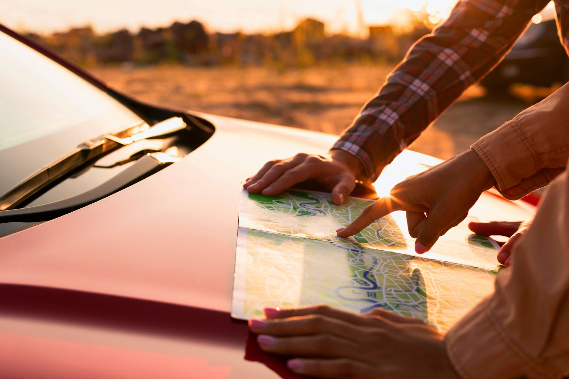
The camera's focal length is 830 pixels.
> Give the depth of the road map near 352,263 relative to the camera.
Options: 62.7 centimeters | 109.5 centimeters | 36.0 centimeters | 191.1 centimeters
109.5 centimeters
